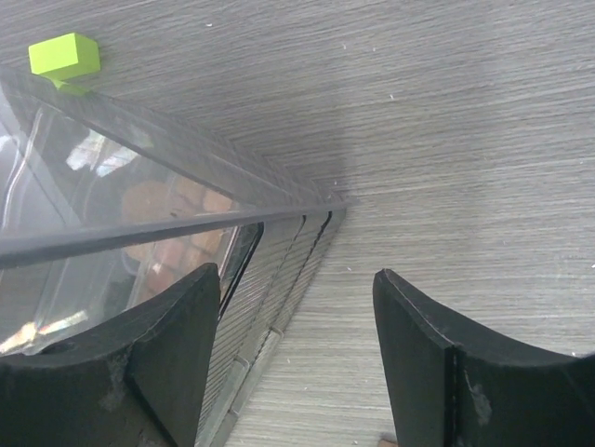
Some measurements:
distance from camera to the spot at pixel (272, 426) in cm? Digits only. 32.0
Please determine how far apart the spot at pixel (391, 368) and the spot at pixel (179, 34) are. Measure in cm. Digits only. 30.6
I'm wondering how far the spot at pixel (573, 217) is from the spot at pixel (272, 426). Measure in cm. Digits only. 26.5
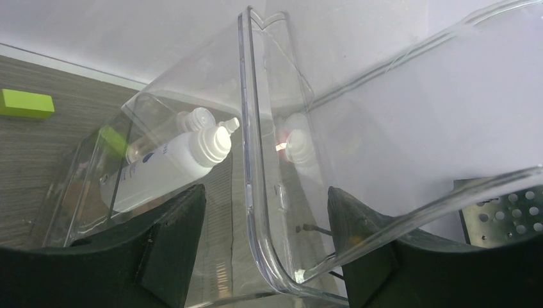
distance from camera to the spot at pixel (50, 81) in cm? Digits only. 40.3
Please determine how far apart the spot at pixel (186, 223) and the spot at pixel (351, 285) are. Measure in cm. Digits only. 7.1
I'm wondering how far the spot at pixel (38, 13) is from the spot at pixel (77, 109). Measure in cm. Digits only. 13.1
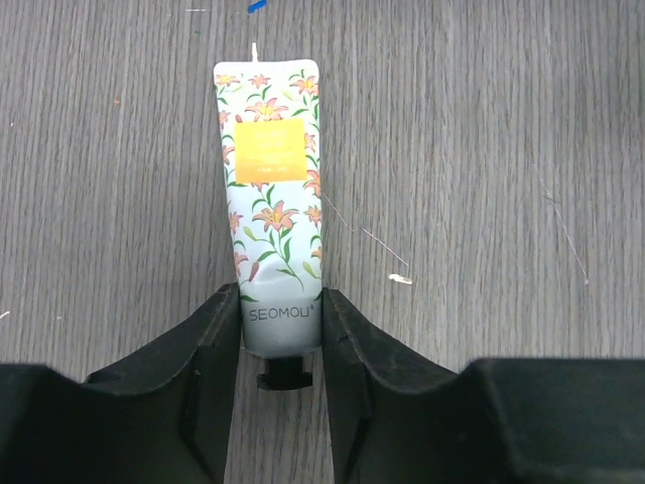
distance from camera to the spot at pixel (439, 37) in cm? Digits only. 16.5
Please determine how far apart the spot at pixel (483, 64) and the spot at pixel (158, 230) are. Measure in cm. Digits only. 13.4
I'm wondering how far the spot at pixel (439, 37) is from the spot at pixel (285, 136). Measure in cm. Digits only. 7.2
